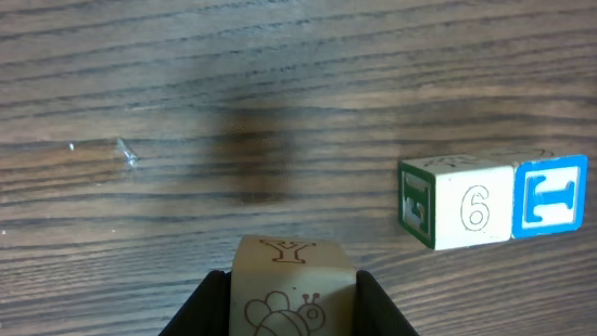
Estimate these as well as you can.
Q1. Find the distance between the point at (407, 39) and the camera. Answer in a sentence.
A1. The point at (407, 39) is at a depth of 0.15 meters.

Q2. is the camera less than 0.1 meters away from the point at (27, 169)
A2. No

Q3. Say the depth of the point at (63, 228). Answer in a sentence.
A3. The depth at the point at (63, 228) is 0.14 meters.

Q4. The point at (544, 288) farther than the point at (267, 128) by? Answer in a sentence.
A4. Depth-wise, the point at (544, 288) exceeds the point at (267, 128) by 0.04 meters.

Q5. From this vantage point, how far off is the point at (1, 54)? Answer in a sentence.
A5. From the look of it, the point at (1, 54) is 0.12 meters from the camera.

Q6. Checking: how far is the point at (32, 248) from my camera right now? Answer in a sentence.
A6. In this image, the depth of the point at (32, 248) is roughly 0.13 meters.

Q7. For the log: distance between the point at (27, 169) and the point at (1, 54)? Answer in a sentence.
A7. The straight-line distance between the point at (27, 169) and the point at (1, 54) is 0.04 meters.

